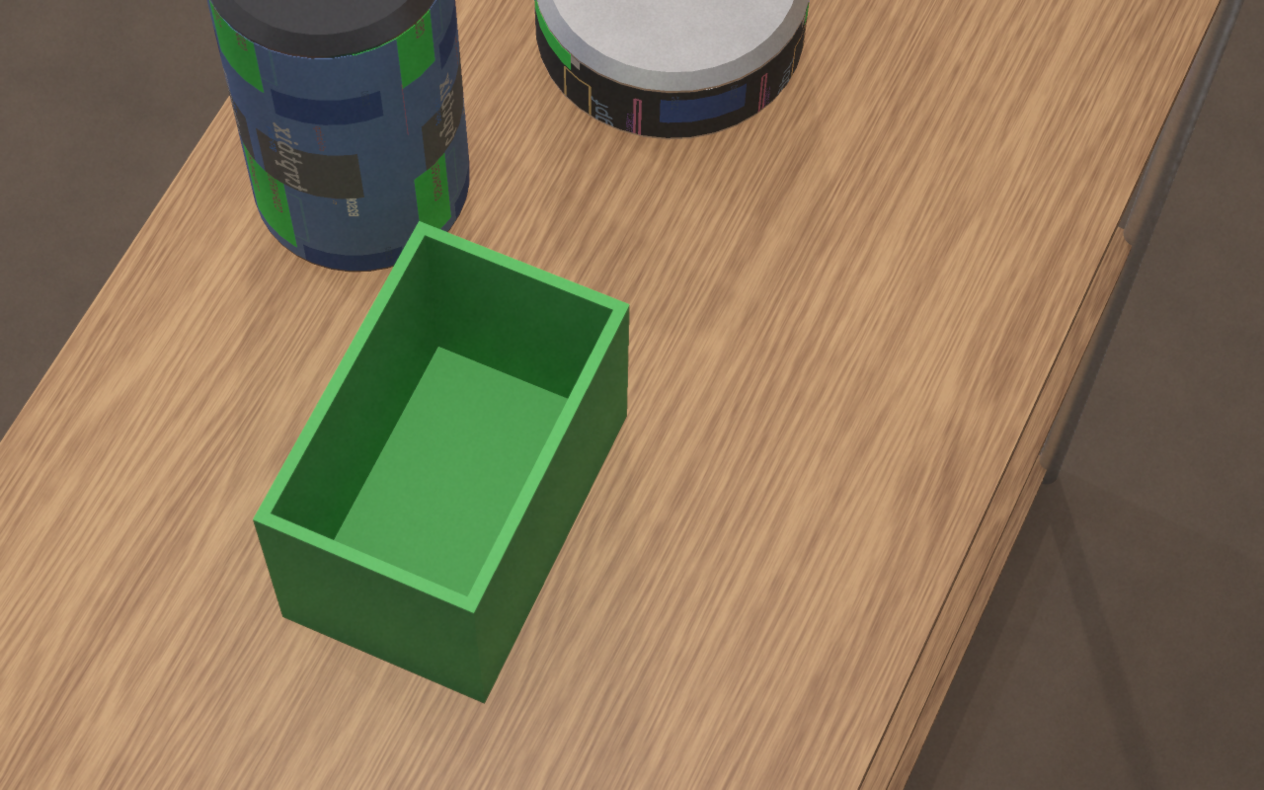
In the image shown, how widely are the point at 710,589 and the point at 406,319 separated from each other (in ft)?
0.377

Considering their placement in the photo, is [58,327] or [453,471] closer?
[453,471]

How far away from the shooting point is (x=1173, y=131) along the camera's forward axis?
938mm

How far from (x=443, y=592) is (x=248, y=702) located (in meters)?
0.090

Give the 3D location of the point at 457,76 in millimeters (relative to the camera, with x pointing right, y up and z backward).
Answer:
(-49, 90, -708)

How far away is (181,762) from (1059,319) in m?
0.287

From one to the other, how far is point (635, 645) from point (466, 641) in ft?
0.215

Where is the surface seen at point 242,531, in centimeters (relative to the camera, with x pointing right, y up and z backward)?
(-11.1, -3.9, -71.9)

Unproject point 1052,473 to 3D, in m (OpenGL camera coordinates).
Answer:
(0.202, -0.038, -1.209)

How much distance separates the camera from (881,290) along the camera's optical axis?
756mm

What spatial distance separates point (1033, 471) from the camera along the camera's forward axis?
1206mm

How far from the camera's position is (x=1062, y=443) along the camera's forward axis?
1.179 metres

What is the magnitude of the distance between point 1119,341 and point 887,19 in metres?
0.492

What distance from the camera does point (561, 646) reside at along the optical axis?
704mm

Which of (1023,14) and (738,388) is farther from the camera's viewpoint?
(1023,14)

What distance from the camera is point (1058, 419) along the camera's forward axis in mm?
1163

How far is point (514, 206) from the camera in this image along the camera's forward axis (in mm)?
768

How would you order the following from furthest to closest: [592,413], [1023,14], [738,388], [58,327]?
[58,327] → [1023,14] → [738,388] → [592,413]

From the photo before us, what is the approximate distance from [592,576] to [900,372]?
0.112 meters

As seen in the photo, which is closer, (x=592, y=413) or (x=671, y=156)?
(x=592, y=413)

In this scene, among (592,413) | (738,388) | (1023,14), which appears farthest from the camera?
(1023,14)

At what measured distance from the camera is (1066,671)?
1178 millimetres

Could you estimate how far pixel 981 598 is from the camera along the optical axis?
46.32 inches
